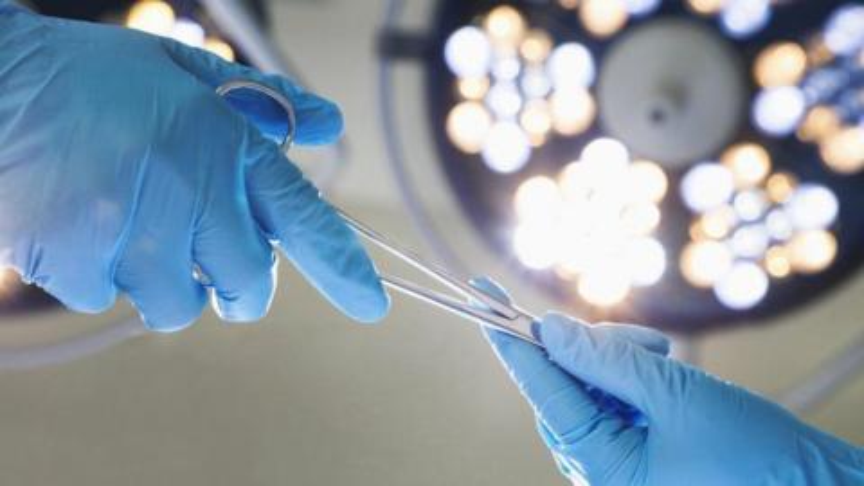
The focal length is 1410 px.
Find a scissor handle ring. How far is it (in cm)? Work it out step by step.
Position in the image: (274, 98)
Endpoints: (236, 80), (296, 128)
Size in pixels = sqrt((296 - 236)**2 + (128 - 80)**2) = 77 px
Real size ~ 2.7 cm
Distance = focal length * real size / size in pixels = 1410 * 2.7 / 77 = 49.4 cm
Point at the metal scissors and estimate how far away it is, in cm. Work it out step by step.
Position in the image: (468, 294)
Endpoints: (224, 85), (540, 344)
Size in pixels = sqrt((540 - 224)**2 + (344 - 85)**2) = 409 px
Real size ~ 14.4 cm
Distance = focal length * real size / size in pixels = 1410 * 14.4 / 409 = 49.6 cm
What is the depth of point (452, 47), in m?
0.689
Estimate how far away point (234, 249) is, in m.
0.493
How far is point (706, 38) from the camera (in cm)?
68.4
